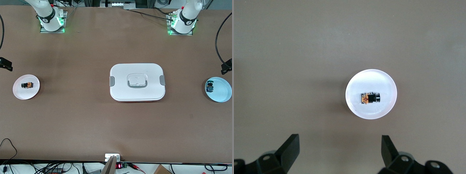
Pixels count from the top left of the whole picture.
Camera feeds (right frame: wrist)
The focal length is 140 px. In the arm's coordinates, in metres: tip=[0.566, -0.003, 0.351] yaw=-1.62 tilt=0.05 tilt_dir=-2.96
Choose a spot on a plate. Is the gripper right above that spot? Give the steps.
Plate: pixel (371, 77)
Where the gripper would land: (345, 88)
Error right in the picture ≈ 0.092 m
Error up in the picture ≈ 0.036 m
Picture right, in the arm's axes = (cos(yaw), sin(yaw)) = (cos(-1.62), sin(-1.62)) = (-0.049, -0.999)
Picture up, in the arm's axes = (-sin(yaw), cos(yaw)) = (0.999, -0.049)
Move = error right × picture right + error up × picture up = 0.092 × (-0.049, -0.999) + 0.036 × (0.999, -0.049) = (0.031, -0.094) m
Target = tip + move = (0.566, -0.003) + (0.031, -0.094) = (0.597, -0.097) m
Length of the move = √(0.031² + (-0.094)²) = 0.099 m
Lined up (within 0.02 m)? 0.099 ≥ 0.02, so no
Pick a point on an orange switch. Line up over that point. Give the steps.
Orange switch: pixel (369, 98)
Where the gripper would land: (345, 88)
Error right in the picture ≈ 0.085 m
Error up in the picture ≈ -0.032 m
Picture right, in the arm's axes = (cos(yaw), sin(yaw)) = (cos(-1.62), sin(-1.62)) = (-0.049, -0.999)
Picture up, in the arm's axes = (-sin(yaw), cos(yaw)) = (0.999, -0.049)
Move = error right × picture right + error up × picture up = 0.085 × (-0.049, -0.999) + (-0.032) × (0.999, -0.049) = (-0.036, -0.083) m
Target = tip + move = (0.566, -0.003) + (-0.036, -0.083) = (0.530, -0.086) m
Length of the move = √((-0.036)² + (-0.083)²) = 0.090 m
Lined up already (within 0.02 m)? 0.090 ≥ 0.02, so no
